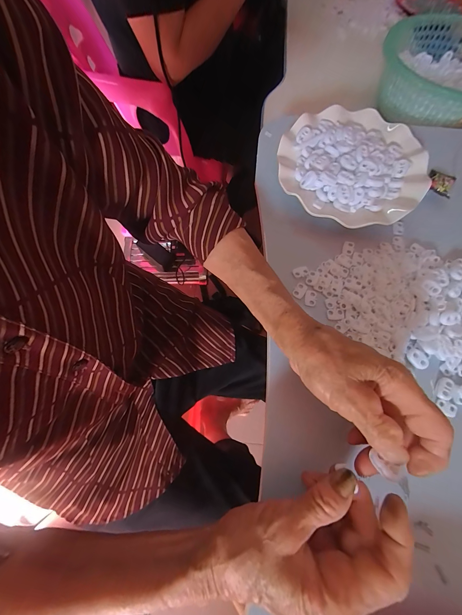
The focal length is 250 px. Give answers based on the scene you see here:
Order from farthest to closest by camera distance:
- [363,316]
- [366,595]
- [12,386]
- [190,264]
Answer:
[190,264]
[363,316]
[12,386]
[366,595]

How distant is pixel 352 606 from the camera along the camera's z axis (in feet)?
0.46

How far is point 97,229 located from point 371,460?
11.40 inches

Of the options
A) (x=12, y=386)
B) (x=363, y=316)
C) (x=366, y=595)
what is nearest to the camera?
(x=366, y=595)

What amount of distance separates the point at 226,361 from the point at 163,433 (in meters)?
0.15

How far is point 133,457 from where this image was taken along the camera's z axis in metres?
0.36

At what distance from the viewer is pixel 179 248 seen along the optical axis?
87.3 cm

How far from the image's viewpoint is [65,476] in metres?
0.33

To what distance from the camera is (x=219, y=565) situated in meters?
0.16

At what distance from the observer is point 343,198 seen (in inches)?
11.52

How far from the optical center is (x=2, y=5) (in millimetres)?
129

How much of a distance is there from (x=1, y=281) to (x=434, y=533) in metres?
0.38

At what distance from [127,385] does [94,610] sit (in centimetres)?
17.7

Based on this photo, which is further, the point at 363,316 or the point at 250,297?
the point at 363,316

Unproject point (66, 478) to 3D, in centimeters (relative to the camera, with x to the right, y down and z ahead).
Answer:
(-21.4, 22.3, 33.1)

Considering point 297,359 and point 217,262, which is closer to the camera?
point 297,359

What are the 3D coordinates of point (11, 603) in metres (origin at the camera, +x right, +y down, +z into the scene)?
(-0.153, 0.206, 0.177)

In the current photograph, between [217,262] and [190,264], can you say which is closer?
[217,262]

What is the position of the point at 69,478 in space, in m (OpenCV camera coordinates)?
(-0.209, 0.222, 0.329)

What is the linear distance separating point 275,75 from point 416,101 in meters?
0.59

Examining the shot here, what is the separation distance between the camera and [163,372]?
386 millimetres

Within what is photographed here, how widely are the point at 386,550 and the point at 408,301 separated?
0.21 m

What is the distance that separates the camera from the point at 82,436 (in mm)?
342
